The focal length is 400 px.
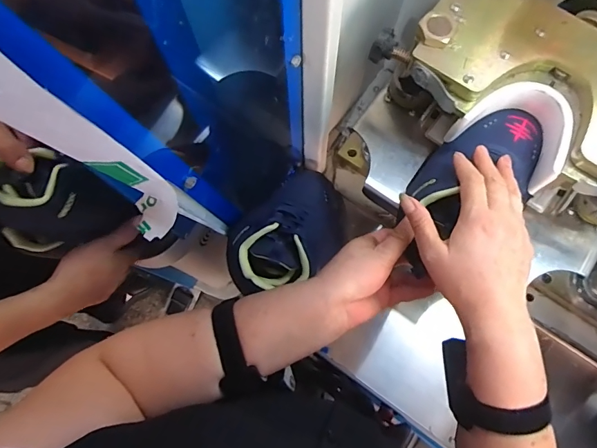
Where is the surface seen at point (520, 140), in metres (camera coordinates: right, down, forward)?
(0.237, -0.089, 0.418)

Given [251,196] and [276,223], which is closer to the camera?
[276,223]

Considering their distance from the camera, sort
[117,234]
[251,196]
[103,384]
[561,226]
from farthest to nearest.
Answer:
1. [251,196]
2. [117,234]
3. [561,226]
4. [103,384]

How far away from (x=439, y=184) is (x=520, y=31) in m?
0.182

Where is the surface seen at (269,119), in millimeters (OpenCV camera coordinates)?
(-53, -188, 726)

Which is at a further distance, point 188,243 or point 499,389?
point 188,243

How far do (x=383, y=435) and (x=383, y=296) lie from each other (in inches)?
5.39

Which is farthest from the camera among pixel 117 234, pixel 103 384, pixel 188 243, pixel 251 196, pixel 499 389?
pixel 188 243

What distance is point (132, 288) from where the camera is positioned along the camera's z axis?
1360mm

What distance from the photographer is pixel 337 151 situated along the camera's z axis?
677 mm

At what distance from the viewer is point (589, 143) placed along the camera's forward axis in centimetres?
36.4

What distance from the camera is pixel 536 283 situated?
24.06 inches

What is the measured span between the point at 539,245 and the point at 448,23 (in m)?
0.260

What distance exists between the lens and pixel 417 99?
46.4 centimetres

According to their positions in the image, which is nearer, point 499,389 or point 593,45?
point 499,389

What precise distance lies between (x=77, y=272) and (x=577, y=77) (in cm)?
57.7

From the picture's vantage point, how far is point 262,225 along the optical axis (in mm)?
456

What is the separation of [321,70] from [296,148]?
7.34 inches

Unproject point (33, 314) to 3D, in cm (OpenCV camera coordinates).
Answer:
(-28.6, 9.8, 44.3)

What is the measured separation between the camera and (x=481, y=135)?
0.431m

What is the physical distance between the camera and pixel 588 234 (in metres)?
0.444

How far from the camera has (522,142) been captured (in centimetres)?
41.8

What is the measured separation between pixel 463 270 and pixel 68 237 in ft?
1.664
